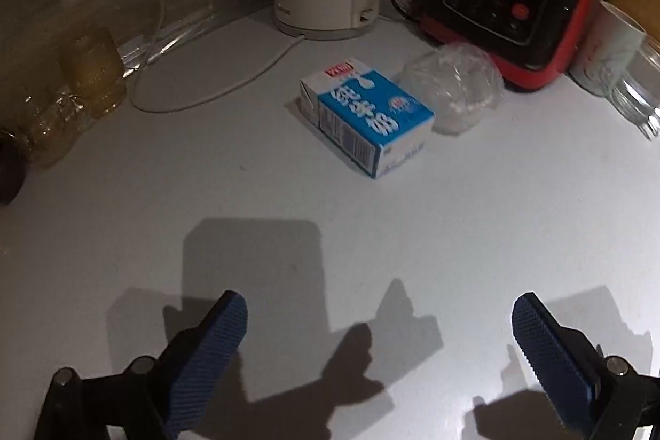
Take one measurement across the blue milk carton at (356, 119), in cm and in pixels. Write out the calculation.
Actual size ≈ 7.3 cm
Edge pixels: (334, 144), (391, 81)
Size in the image = √((391 − 334)² + (144 − 81)²) = 85 px
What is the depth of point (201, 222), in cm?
22.5
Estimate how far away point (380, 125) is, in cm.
24.2
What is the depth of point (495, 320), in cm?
21.4
